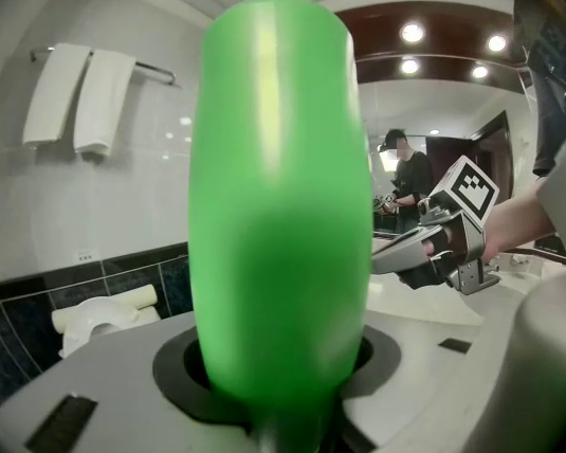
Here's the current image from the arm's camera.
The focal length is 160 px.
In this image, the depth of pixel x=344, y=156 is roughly 0.048 m.
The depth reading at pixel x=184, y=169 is 0.624 m.
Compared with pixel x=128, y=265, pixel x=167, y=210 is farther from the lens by 0.129 m.
